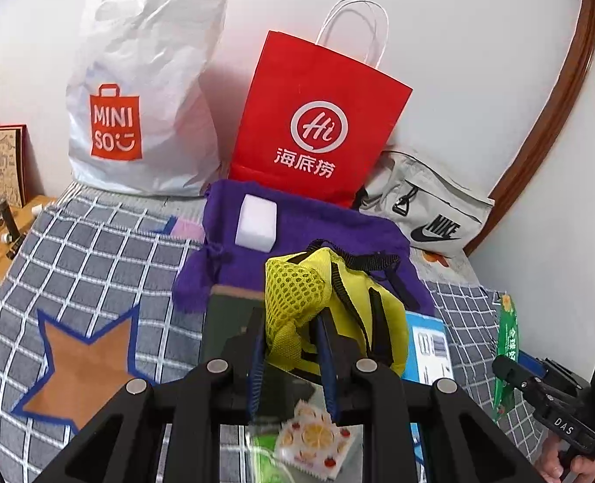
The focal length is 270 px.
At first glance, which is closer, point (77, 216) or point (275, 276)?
point (275, 276)

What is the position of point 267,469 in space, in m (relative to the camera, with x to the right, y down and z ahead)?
(-0.024, 0.192, 0.163)

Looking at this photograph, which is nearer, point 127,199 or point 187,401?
point 187,401

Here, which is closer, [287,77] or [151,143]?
[151,143]

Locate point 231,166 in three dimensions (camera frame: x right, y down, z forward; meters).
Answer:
(-0.108, -0.125, 0.421)

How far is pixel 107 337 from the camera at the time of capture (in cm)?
20.9

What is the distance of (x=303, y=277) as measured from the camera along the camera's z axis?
0.114 meters

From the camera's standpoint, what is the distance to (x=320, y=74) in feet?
1.040

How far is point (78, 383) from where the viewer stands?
162 millimetres

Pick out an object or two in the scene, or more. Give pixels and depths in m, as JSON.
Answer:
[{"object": "red paper bag", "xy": [316, 119], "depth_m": 0.363}, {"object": "white Miniso plastic bag", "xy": [142, 89], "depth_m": 0.225}, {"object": "checked bedspread", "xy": [90, 259], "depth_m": 0.257}, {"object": "grey Nike bag", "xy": [429, 210], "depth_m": 0.477}, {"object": "white foam block", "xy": [256, 221], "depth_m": 0.363}, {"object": "purple cloth", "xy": [294, 232], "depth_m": 0.424}]

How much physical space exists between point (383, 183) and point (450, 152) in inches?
9.74

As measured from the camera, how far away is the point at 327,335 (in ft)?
0.313

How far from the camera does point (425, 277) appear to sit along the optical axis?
0.484 m

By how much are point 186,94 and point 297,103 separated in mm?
160

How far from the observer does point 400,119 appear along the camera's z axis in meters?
0.491

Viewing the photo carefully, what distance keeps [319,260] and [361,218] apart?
0.367m

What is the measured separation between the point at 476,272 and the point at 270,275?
2.726ft

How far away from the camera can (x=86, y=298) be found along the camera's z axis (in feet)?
0.738
